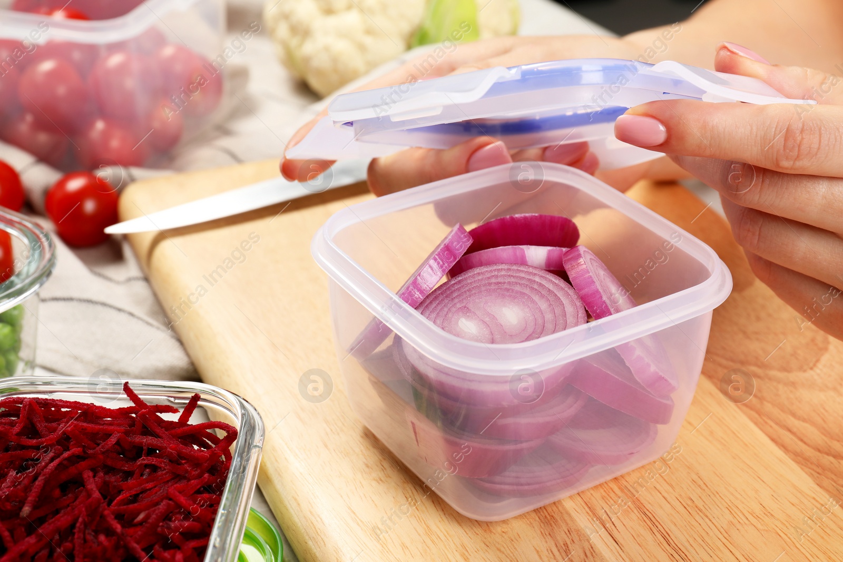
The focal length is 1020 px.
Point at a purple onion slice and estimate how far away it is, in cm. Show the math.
Pixel: (504, 304)
Opposite edges: (418, 307), (581, 304)
Apparent size = √((581 − 418)² + (307 − 304)²) = 163 px
Physical size ≈ 5.8 cm
Depth = focal length × physical size / apparent size = 1020 × 5.8 / 163 = 36.3 cm
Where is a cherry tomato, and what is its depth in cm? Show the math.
Pixel: (82, 208)
Opposite edges: (72, 172), (92, 245)
Apparent size = √((92 − 72)² + (245 − 172)²) = 76 px
Physical size ≈ 4.0 cm
Depth = focal length × physical size / apparent size = 1020 × 4.0 / 76 = 53.7 cm
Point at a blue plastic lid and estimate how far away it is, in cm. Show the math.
Pixel: (518, 109)
Opposite edges: (291, 151), (813, 101)
Apparent size = √((813 − 291)² + (151 − 101)²) = 524 px
Physical size ≈ 18.4 cm
Depth = focal length × physical size / apparent size = 1020 × 18.4 / 524 = 35.8 cm
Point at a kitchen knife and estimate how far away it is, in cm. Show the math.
Pixel: (242, 199)
Opposite edges: (105, 232), (366, 168)
Apparent size = √((366 − 105)² + (232 − 168)²) = 269 px
Physical size ≈ 13.7 cm
Depth = focal length × physical size / apparent size = 1020 × 13.7 / 269 = 51.9 cm
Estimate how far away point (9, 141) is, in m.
0.59
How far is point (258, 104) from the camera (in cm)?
70.1
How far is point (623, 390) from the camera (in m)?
0.34
